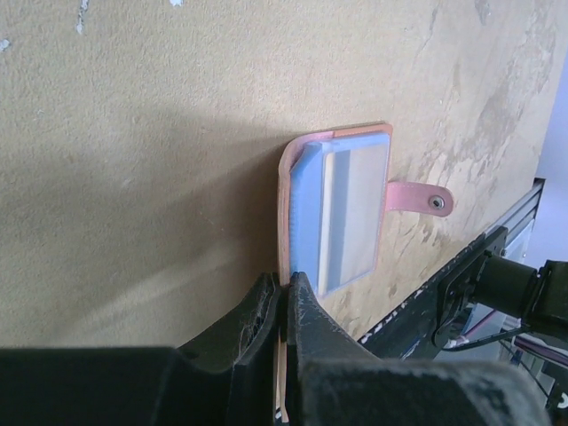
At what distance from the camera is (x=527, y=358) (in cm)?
58.9

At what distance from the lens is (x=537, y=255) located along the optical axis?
2.197 feet

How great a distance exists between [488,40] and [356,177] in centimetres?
22.3

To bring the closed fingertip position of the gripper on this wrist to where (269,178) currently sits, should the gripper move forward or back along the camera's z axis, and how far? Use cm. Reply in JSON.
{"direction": "forward", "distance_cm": 3.4}

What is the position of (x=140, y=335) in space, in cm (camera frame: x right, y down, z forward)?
(-5.7, 4.9, 15.5)

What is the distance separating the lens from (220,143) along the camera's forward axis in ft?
0.513

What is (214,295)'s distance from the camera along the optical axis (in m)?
0.177

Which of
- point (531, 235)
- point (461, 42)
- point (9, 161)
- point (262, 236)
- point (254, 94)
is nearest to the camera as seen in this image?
point (9, 161)

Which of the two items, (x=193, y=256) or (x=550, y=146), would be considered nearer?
(x=193, y=256)

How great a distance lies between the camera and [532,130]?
507mm

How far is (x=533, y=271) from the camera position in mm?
412

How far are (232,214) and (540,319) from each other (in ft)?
1.222

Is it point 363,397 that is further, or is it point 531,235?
point 531,235

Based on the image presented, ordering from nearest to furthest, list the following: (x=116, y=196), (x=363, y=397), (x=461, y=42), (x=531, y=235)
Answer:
(x=363, y=397) → (x=116, y=196) → (x=461, y=42) → (x=531, y=235)

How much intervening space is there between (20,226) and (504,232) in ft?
1.813

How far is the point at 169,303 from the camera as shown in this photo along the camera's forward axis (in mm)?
161

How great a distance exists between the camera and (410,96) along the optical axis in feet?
0.827

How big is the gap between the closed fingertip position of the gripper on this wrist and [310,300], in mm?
40

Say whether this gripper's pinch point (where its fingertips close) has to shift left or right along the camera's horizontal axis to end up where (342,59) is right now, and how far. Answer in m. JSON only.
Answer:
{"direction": "right", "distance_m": 0.029}

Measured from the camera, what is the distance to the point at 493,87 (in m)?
0.358

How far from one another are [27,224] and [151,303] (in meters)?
0.055

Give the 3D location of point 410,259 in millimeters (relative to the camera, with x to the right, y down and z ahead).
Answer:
(112, 41, 331)

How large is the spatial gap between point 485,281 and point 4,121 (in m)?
0.462

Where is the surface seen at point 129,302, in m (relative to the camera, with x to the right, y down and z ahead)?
(-0.059, 0.034, 0.147)

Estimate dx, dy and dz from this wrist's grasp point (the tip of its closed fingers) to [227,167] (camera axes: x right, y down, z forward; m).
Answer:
(-0.024, -0.046, 0.015)

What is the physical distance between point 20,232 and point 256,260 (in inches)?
3.95

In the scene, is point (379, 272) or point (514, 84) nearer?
point (379, 272)
